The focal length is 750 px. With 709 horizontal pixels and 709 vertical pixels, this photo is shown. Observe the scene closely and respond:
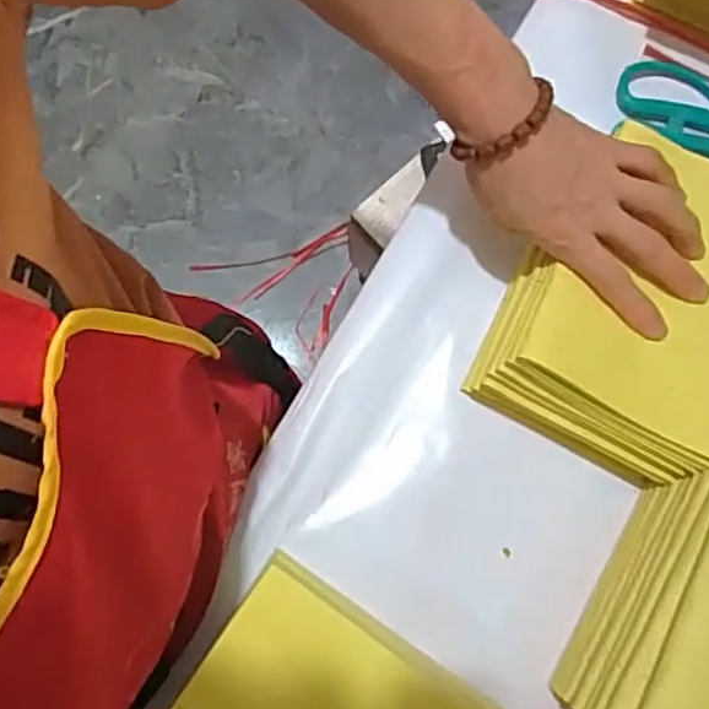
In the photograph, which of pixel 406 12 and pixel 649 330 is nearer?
pixel 406 12

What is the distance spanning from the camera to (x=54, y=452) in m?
0.185

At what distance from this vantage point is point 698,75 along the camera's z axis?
1.618 feet

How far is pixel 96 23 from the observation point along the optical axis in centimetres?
142.4

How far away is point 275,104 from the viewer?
4.682 feet

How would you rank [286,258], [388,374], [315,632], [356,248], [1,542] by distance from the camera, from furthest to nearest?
1. [286,258]
2. [356,248]
3. [388,374]
4. [315,632]
5. [1,542]

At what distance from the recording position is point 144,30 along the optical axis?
1455 mm

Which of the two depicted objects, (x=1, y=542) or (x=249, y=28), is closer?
(x=1, y=542)

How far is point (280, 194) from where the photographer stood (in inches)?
55.27

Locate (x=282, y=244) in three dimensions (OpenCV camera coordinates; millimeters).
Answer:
(-136, -210, 1398)

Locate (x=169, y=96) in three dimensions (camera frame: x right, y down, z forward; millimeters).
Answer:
(-361, -507, 1421)

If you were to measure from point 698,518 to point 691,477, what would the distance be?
0.026m

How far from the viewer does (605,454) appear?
0.441m

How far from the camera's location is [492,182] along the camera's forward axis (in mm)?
387

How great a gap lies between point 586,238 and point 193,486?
242mm

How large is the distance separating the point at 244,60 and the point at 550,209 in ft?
4.009

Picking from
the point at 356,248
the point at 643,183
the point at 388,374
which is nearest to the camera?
the point at 643,183

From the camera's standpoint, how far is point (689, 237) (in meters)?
0.411

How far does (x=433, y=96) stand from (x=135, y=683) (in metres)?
0.299

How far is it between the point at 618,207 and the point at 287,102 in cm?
114.6

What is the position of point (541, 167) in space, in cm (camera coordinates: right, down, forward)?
(9.6, -9.7, 38.2)

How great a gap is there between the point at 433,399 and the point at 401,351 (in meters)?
0.035
